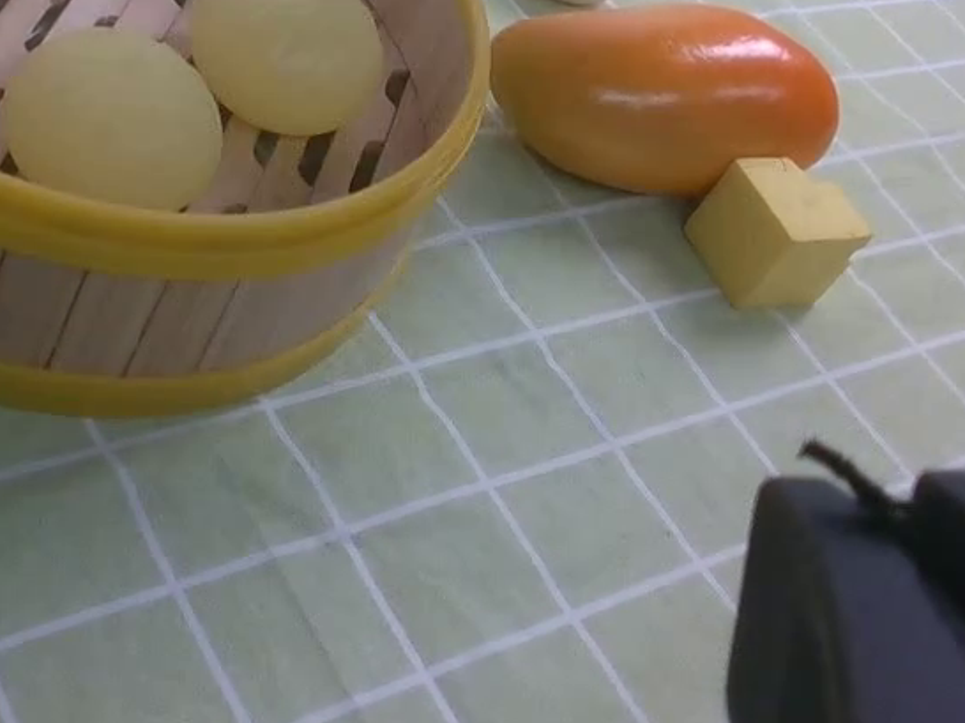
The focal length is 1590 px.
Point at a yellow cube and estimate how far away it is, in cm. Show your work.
Position in the image: (780, 230)
Opposite edges: (715, 187), (831, 283)
Apparent size = √((831 − 715)² + (283 − 187)²) = 151 px
Physical size ≈ 4.8 cm
Distance = focal length × physical size ÷ apparent size = 1590 × 4.8 ÷ 151 = 50.5 cm
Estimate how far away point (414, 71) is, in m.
0.469
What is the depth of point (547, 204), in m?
0.518
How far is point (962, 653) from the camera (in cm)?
9.2
